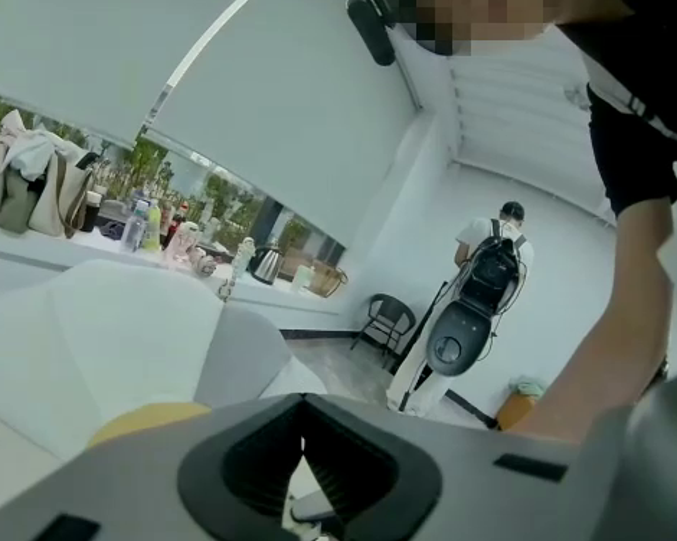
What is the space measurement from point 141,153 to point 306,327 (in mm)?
1597

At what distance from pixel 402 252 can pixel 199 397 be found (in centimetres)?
245.4

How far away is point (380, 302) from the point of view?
2514 mm

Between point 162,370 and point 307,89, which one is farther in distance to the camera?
point 307,89

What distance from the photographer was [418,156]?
1.962 metres

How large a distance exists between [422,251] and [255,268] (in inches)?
81.68

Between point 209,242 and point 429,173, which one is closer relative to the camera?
point 209,242

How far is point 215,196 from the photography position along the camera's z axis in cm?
119.6

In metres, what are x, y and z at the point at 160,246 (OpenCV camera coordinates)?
(-0.807, -0.127, 0.802)

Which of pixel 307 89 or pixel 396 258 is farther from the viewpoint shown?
pixel 396 258

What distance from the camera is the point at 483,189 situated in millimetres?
2500

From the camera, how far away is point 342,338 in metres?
2.270

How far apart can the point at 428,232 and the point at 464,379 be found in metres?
1.762

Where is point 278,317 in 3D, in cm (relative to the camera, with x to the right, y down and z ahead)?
(-39.5, 31.2, 138.8)

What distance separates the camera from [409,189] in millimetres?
2078

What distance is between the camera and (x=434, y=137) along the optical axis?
2084 millimetres

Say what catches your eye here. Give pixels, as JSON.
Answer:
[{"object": "scooter", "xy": [463, 333]}]

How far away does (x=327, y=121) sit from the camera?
1.283 meters
